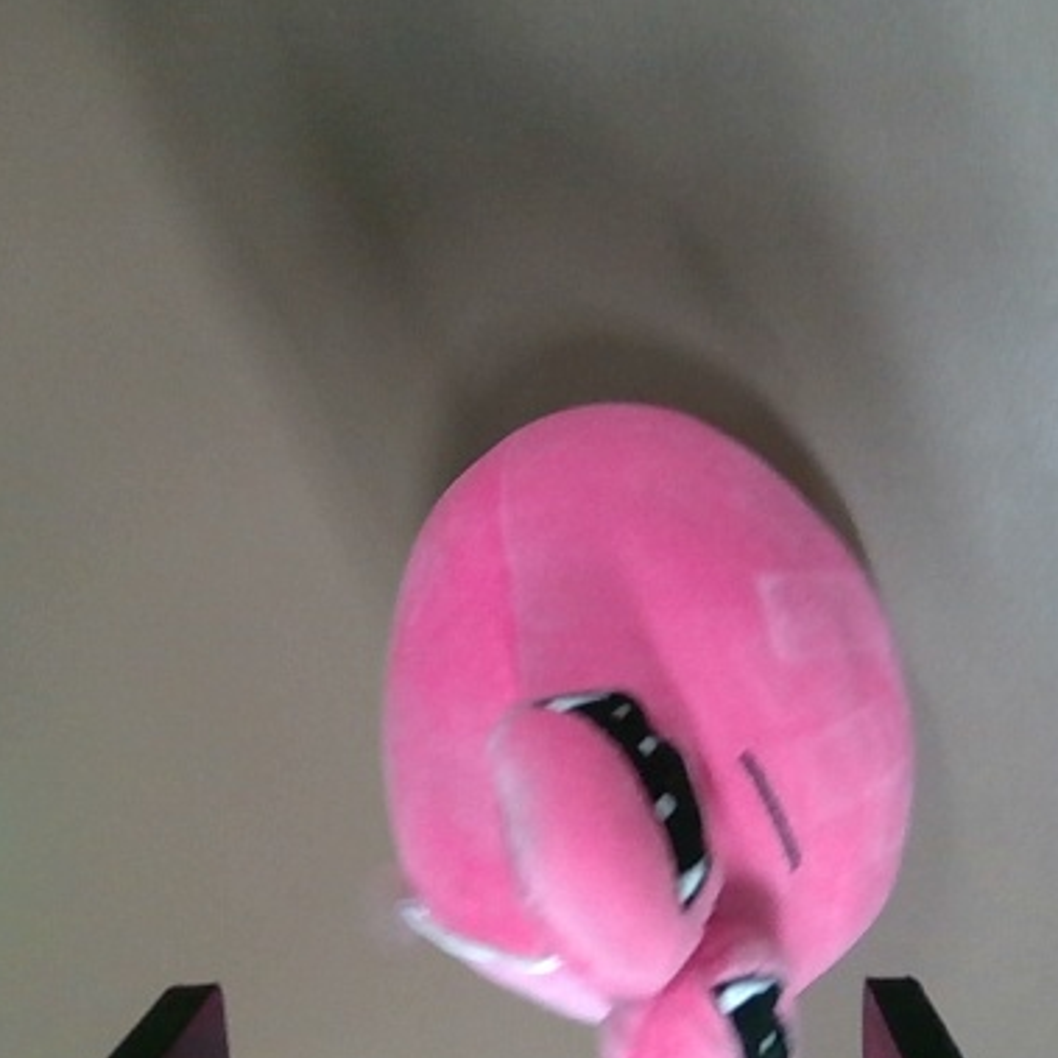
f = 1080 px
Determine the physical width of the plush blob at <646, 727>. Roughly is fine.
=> About 15 cm across.
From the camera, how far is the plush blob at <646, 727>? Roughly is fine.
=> The depth is 23 cm.
